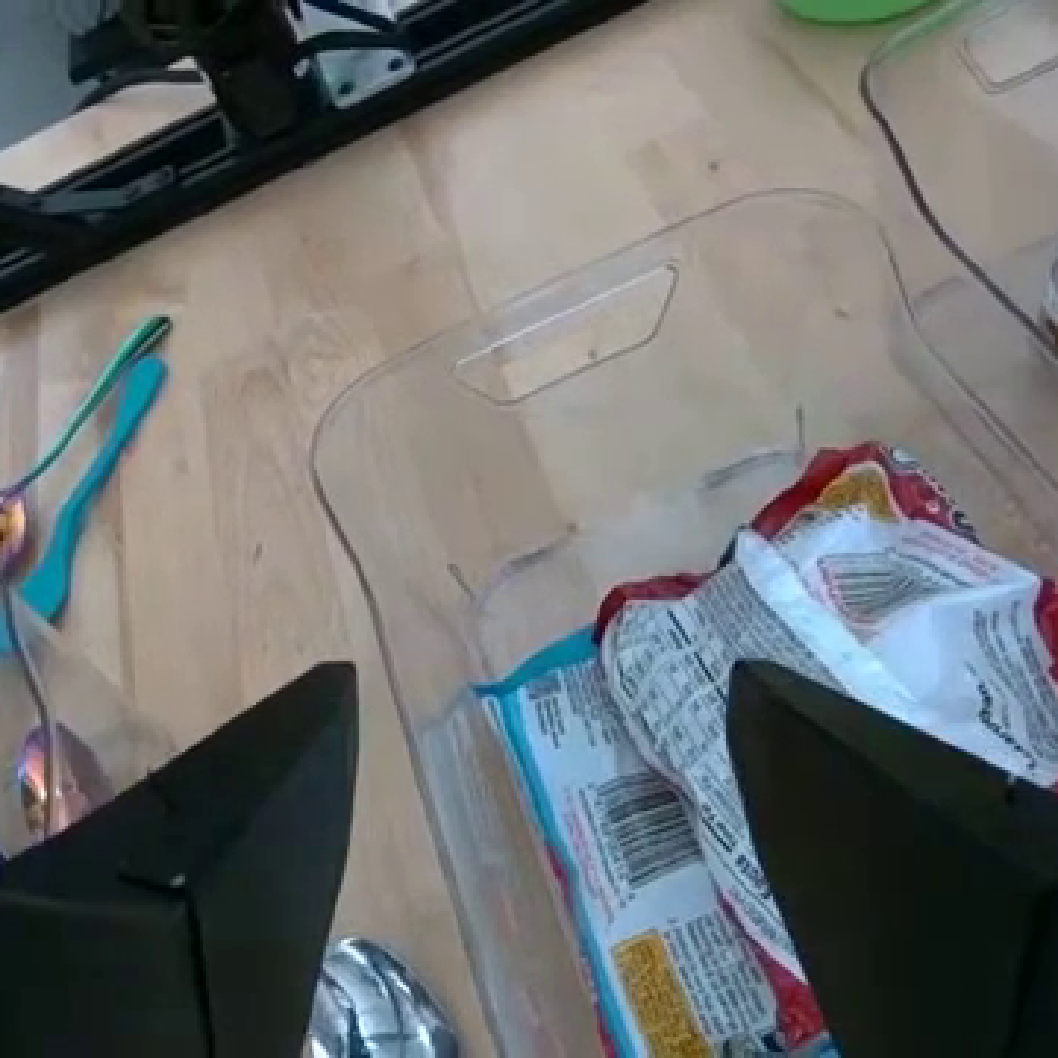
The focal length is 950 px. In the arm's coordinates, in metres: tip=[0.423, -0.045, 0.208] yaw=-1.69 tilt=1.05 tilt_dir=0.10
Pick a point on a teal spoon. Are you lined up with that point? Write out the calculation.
Teal spoon: pixel (119, 427)
Where the gripper would land if it went straight down: (720, 985)
Offset right in the picture ≈ -0.248 m
Offset up in the picture ≈ 0.274 m
Picture right, in the arm's axes = (cos(yaw), sin(yaw)) = (cos(-1.69), sin(-1.69)) = (-0.119, -0.993)
Picture up, in the arm's axes = (-sin(yaw), cos(yaw)) = (0.993, -0.119)
Move = offset right * picture right + offset up * picture up = -0.248 * (-0.119, -0.993) + 0.274 * (0.993, -0.119) = (0.302, 0.214) m
New position = tip + move = (0.423, -0.045) + (0.302, 0.214) = (0.725, 0.169) m
Length of the move = sqrt(0.302^2 + 0.214^2) = 0.370 m
Lined up (within 0.02 m)? 0.370 >= 0.02, so no
